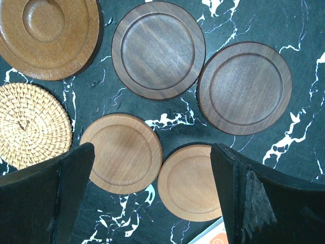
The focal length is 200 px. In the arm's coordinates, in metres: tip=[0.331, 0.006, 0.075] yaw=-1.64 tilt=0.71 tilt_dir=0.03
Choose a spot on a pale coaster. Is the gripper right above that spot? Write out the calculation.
Pale coaster: at (122, 160)
Spot straight below the gripper: (158, 129)
Offset right in the picture ≈ -0.038 m
Offset up in the picture ≈ -0.033 m
Picture right, in the arm's axes = (cos(yaw), sin(yaw)) = (cos(-1.64), sin(-1.64)) = (-0.069, -0.998)
Picture up, in the arm's axes = (-sin(yaw), cos(yaw)) = (0.998, -0.069)
Move = offset right × picture right + offset up × picture up = -0.038 × (-0.069, -0.998) + (-0.033) × (0.998, -0.069) = (-0.030, 0.040) m
Target = tip + move = (0.331, 0.006) + (-0.030, 0.040) = (0.301, 0.046) m
Distance to move = √((-0.030)² + 0.040²) = 0.050 m
Lined up (within 0.02 m)? 0.050 ≥ 0.02, so no
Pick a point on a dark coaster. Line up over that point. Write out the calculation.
Dark coaster: at (158, 48)
Spot straight below the gripper: (158, 129)
Offset right in the picture ≈ 0.000 m
Offset up in the picture ≈ 0.080 m
Picture right, in the arm's axes = (cos(yaw), sin(yaw)) = (cos(-1.64), sin(-1.64)) = (-0.069, -0.998)
Picture up, in the arm's axes = (-sin(yaw), cos(yaw)) = (0.998, -0.069)
Move = offset right × picture right + offset up × picture up = 0.000 × (-0.069, -0.998) + 0.080 × (0.998, -0.069) = (0.080, -0.006) m
Target = tip + move = (0.331, 0.006) + (0.080, -0.006) = (0.411, 0.000) m
Distance to move = √(0.080² + (-0.006)²) = 0.080 m
Lined up before the move (within 0.02 m)? 0.080 ≥ 0.02, so no
